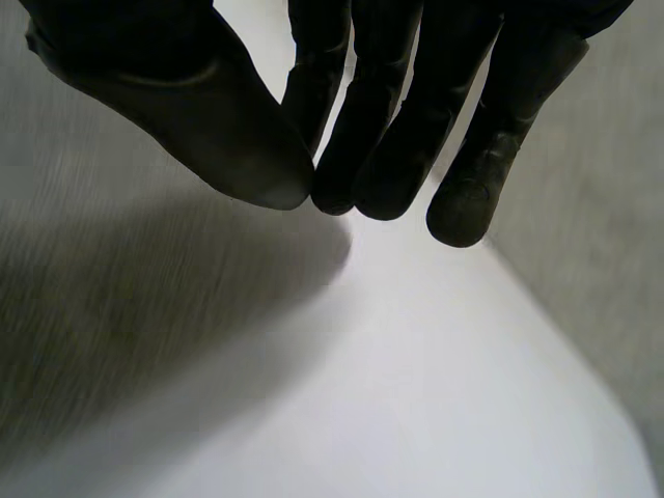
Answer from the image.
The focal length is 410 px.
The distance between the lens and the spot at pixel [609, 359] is 0.594 m.
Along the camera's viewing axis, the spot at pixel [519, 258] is 0.618 m out.
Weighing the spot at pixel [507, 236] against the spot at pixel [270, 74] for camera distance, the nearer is the spot at pixel [270, 74].
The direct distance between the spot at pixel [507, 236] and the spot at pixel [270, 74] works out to 0.413 m.
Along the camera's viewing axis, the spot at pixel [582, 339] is 0.606 m out.
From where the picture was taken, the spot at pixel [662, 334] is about 0.543 m away.
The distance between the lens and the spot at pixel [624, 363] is 0.582 m.
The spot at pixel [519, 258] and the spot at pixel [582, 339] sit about 0.151 m from each other.
